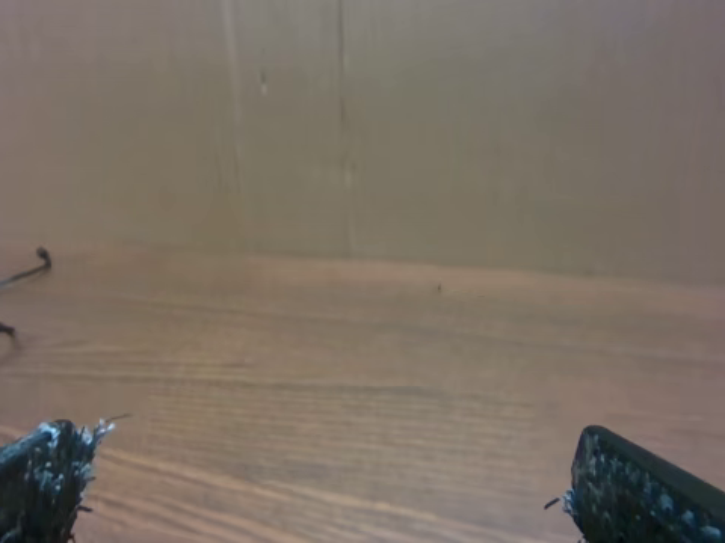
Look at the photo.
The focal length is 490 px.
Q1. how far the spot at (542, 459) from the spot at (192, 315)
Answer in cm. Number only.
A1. 37

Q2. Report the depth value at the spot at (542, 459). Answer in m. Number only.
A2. 0.34

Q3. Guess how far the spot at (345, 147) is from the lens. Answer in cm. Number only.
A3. 60

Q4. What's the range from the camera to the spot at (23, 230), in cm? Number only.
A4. 78

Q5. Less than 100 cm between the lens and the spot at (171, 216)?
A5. yes

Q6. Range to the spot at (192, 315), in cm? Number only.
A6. 53

